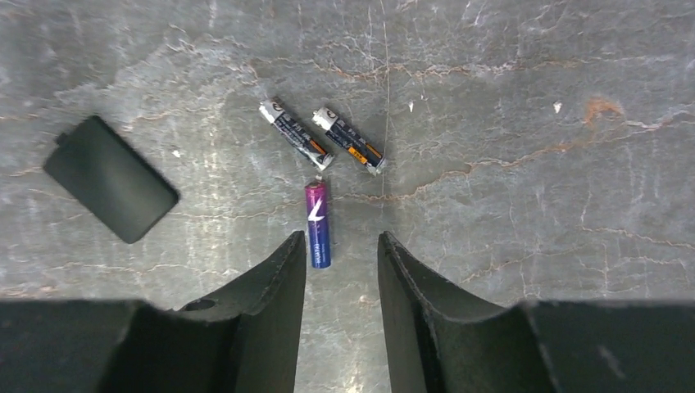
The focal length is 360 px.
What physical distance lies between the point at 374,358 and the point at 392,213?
8.9cm

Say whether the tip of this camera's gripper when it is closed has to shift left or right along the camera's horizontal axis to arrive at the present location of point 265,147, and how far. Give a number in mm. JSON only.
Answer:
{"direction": "left", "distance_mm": 38}

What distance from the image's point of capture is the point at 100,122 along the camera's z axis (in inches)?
6.64

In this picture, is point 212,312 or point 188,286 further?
point 188,286

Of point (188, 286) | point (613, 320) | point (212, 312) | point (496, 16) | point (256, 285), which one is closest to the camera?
point (613, 320)

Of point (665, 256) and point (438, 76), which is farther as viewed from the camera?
point (665, 256)

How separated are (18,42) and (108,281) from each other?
4.84 inches

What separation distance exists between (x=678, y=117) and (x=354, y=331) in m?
0.201

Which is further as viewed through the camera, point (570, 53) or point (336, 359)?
point (336, 359)

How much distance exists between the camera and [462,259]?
0.192 meters

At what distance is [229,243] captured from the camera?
7.39 inches

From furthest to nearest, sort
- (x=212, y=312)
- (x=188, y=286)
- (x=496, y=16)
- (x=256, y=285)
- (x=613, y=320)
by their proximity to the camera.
(x=188, y=286) > (x=496, y=16) > (x=256, y=285) > (x=212, y=312) > (x=613, y=320)

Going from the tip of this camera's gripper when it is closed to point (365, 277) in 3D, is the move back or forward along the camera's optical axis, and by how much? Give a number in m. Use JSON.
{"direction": "forward", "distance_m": 0.044}

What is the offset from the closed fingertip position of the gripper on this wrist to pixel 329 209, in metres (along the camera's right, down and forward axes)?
(-0.007, -0.011, 0.035)

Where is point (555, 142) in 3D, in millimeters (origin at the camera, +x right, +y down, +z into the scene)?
(106, -28, 178)

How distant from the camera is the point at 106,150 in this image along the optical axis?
6.67 inches

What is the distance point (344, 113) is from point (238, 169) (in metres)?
0.060

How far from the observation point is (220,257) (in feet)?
0.622

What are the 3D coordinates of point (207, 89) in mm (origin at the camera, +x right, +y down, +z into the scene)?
(-66, -52, 169)

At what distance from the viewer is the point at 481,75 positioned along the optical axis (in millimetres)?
170

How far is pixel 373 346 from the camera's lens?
0.205m

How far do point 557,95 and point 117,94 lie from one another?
213 mm

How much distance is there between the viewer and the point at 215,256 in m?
0.189

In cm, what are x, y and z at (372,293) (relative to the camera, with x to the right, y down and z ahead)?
(1.5, 5.3, 19.6)

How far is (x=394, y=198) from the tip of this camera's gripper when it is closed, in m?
0.046

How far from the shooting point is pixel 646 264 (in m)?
0.195

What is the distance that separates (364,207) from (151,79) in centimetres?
12.0
